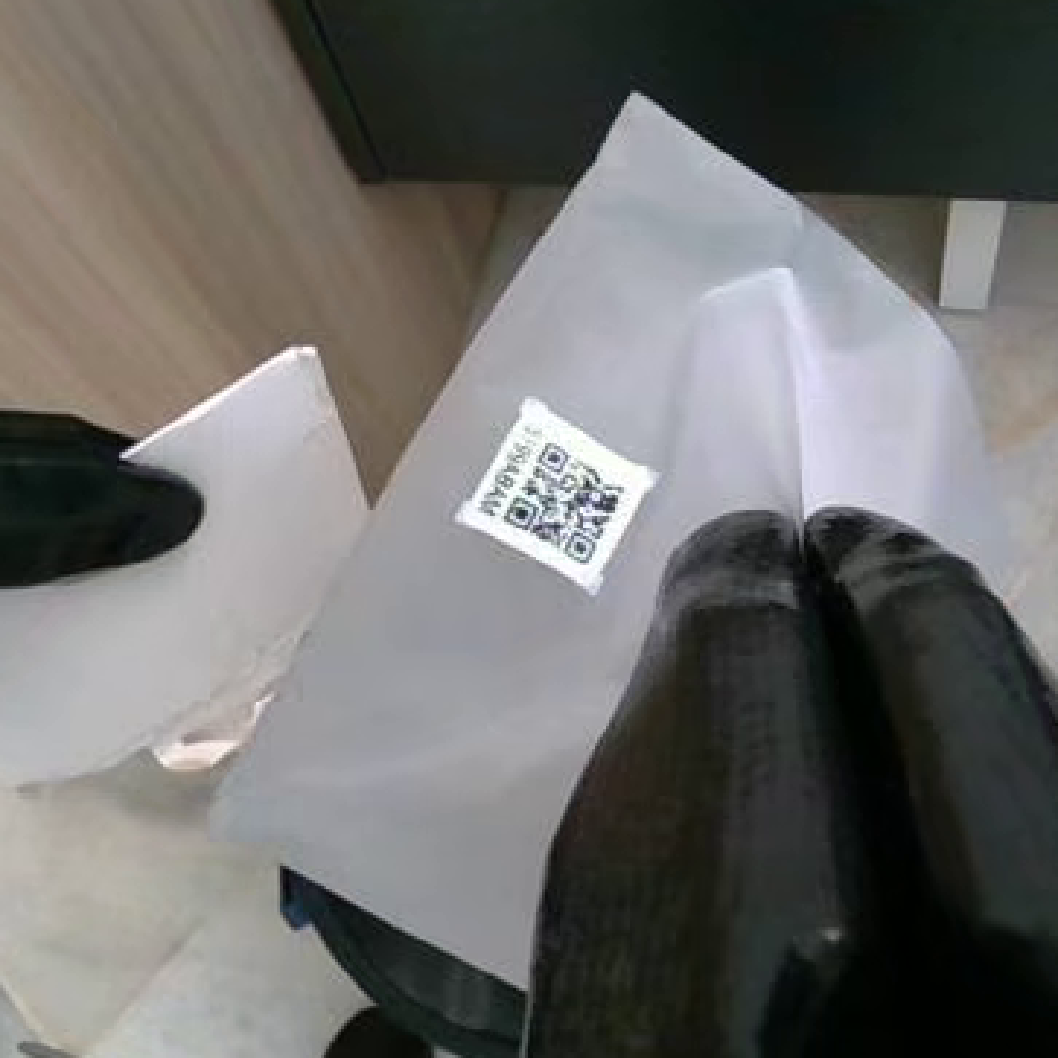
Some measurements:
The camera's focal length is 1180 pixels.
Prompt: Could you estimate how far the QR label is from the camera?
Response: 123mm

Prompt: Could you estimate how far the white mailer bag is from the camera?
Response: 116mm

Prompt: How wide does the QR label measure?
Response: 15mm

